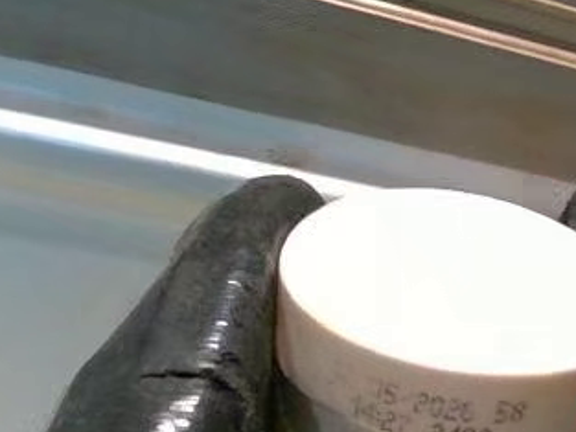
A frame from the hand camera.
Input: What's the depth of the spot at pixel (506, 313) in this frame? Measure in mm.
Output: 67
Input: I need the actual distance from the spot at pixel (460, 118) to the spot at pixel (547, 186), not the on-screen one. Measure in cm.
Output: 2.5
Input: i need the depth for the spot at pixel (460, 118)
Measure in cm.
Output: 15.2
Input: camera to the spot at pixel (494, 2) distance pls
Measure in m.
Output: 0.154
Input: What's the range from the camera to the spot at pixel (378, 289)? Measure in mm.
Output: 70
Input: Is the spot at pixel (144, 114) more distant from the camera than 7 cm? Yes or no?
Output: Yes
